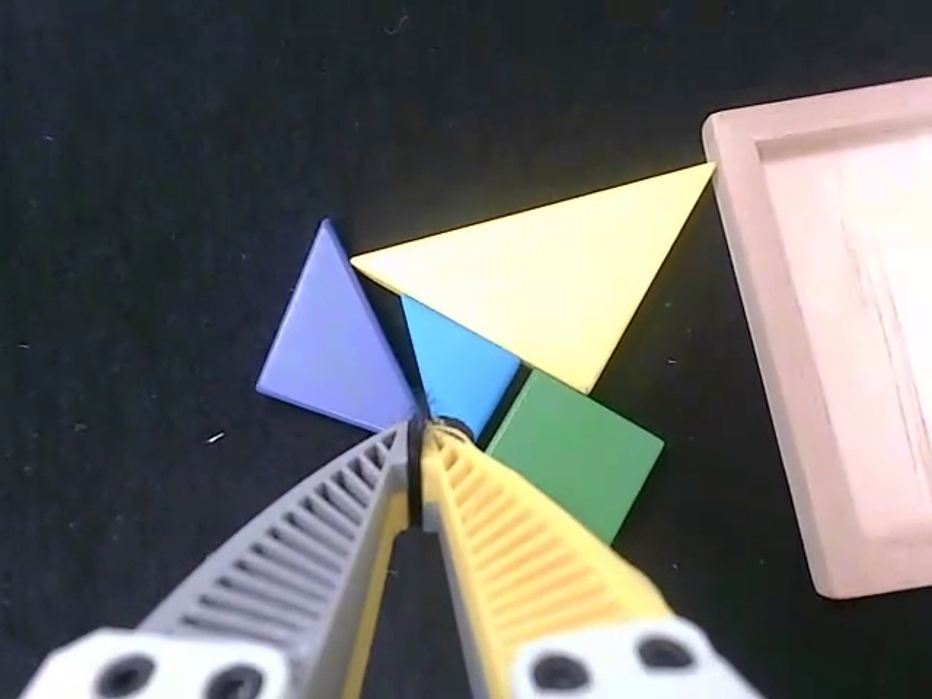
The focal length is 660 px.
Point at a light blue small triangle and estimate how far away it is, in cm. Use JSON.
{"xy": [455, 372], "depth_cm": 15.9}
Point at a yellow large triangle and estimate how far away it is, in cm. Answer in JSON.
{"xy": [554, 270], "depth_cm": 16.4}
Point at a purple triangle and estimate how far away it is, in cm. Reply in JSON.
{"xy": [332, 338], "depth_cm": 16.2}
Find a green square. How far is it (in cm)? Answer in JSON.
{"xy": [574, 452], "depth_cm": 15.4}
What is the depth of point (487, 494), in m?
0.11
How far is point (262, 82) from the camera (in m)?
0.20
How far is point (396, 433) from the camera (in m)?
0.13
